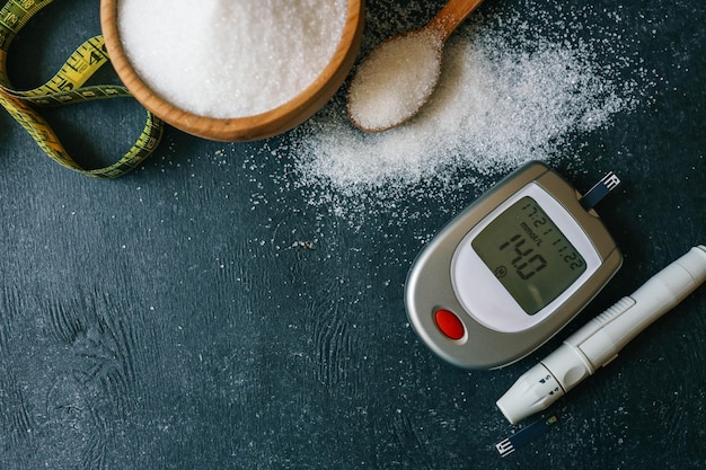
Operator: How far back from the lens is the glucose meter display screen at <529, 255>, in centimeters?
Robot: 47
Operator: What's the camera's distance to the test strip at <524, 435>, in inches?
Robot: 19
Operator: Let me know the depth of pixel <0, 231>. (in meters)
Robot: 0.50
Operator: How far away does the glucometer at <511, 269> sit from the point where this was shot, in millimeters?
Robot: 470
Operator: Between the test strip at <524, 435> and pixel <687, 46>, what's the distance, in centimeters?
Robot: 19
